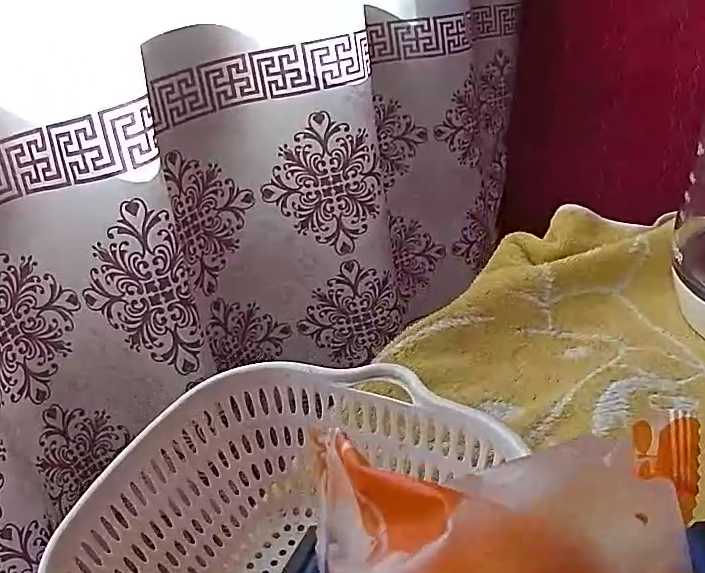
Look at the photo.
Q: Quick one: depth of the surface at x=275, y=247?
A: 63.8 cm
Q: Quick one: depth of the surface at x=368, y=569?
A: 9.4 cm
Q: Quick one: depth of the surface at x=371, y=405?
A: 25.8 cm
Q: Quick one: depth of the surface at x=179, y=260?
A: 46.5 cm
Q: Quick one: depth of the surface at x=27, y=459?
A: 45.9 cm
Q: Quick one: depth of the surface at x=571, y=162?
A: 86.1 cm
